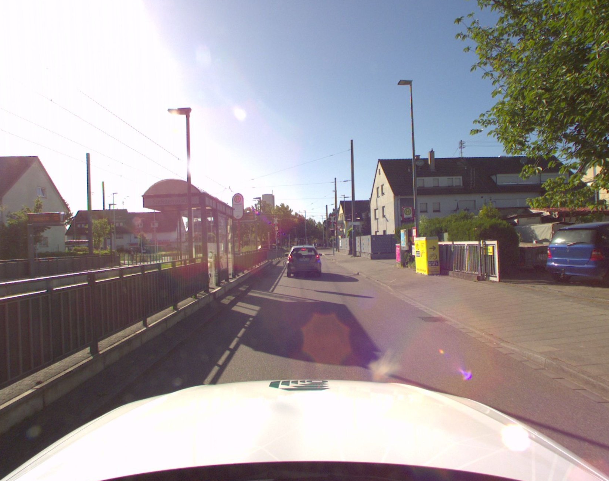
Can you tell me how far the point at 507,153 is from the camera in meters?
7.15

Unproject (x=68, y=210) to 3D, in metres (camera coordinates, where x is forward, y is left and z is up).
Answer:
(44.11, 29.62, 3.72)

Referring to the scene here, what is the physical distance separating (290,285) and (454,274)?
19.8 ft

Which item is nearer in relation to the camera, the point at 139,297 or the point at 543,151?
the point at 139,297

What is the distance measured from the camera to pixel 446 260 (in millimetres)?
14458

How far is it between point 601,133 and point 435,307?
4.52 m

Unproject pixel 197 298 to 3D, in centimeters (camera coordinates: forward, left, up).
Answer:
(833, 252, -135)

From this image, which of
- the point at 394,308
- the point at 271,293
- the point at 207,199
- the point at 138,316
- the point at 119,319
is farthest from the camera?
the point at 271,293

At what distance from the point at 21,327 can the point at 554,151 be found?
916cm

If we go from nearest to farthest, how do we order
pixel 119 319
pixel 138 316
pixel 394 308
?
1. pixel 119 319
2. pixel 138 316
3. pixel 394 308

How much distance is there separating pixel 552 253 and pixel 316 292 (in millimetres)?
6712

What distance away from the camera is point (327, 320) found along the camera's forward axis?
7.32 m

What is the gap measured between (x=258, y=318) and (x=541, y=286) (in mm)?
7402

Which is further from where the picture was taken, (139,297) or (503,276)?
(503,276)

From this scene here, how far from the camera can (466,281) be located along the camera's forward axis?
11624mm

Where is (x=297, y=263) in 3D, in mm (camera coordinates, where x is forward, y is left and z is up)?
(16453, 349, -1071)

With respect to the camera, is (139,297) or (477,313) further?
(477,313)

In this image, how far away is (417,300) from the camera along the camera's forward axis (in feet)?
31.2

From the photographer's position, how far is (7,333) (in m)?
2.99

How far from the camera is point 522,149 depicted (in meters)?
7.67

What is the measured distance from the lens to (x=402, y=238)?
61.2ft

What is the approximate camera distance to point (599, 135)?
5511 mm

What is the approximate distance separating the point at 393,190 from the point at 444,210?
6.06m
